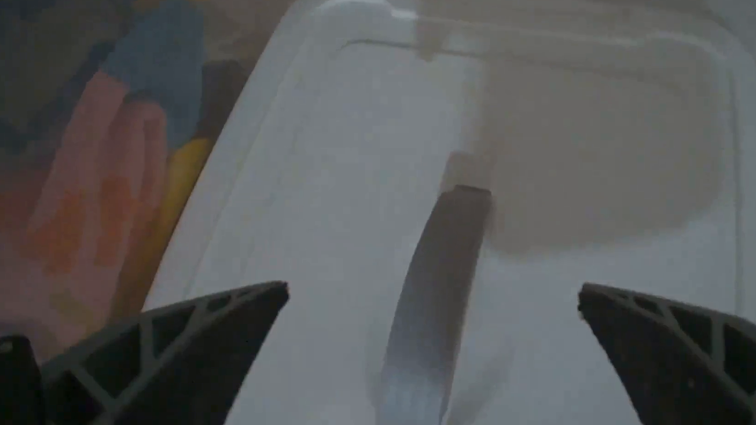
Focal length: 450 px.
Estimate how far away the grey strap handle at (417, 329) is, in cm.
16.7
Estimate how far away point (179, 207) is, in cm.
24.0
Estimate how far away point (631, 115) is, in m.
0.237
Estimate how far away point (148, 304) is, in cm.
21.6
